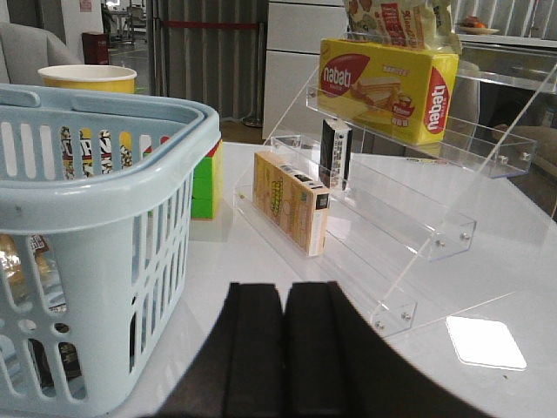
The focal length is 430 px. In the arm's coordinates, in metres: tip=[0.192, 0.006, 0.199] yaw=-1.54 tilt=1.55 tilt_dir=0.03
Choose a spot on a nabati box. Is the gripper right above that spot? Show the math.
Nabati box: pixel (387, 73)
Spot straight below the gripper: (286, 316)
Error right in the picture ≈ 0.113 m
Error up in the picture ≈ 0.387 m
Picture right, in the arm's axes = (cos(yaw), sin(yaw)) = (cos(-1.54), sin(-1.54)) = (0.031, -1.000)
Picture up, in the arm's axes = (-sin(yaw), cos(yaw)) = (1.000, 0.031)
Move = error right · picture right + error up · picture up = 0.113 · (0.031, -1.000) + 0.387 · (1.000, 0.031) = (0.391, -0.101) m
Goal = tip + move = (0.192, 0.006) + (0.391, -0.101) = (0.583, -0.095) m
Distance to move = √(0.391² + (-0.101)²) = 0.404 m
Lined up (within 0.02 m)? 0.404 ≥ 0.02, so no
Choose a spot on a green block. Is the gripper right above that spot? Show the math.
Green block: pixel (207, 183)
Spot straight below the gripper: (286, 316)
Error right in the picture ≈ -0.093 m
Error up in the picture ≈ 0.424 m
Picture right, in the arm's axes = (cos(yaw), sin(yaw)) = (cos(-1.54), sin(-1.54)) = (0.031, -1.000)
Picture up, in the arm's axes = (-sin(yaw), cos(yaw)) = (1.000, 0.031)
Move = error right · picture right + error up · picture up = -0.093 · (0.031, -1.000) + 0.424 · (1.000, 0.031) = (0.421, 0.106) m
Goal = tip + move = (0.192, 0.006) + (0.421, 0.106) = (0.613, 0.112) m
Distance to move = √(0.421² + 0.106²) = 0.434 m
Lined up (within 0.02 m)? 0.434 ≥ 0.02, so no
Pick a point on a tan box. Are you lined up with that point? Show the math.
Tan box: pixel (291, 200)
Spot straight below the gripper: (286, 316)
Error right in the picture ≈ 0.016 m
Error up in the picture ≈ 0.375 m
Picture right, in the arm's axes = (cos(yaw), sin(yaw)) = (cos(-1.54), sin(-1.54)) = (0.031, -1.000)
Picture up, in the arm's axes = (-sin(yaw), cos(yaw)) = (1.000, 0.031)
Move = error right · picture right + error up · picture up = 0.016 · (0.031, -1.000) + 0.375 · (1.000, 0.031) = (0.375, -0.004) m
Goal = tip + move = (0.192, 0.006) + (0.375, -0.004) = (0.567, 0.002) m
Distance to move = √(0.375² + (-0.004)²) = 0.375 m
Lined up (within 0.02 m)? 0.375 ≥ 0.02, so no
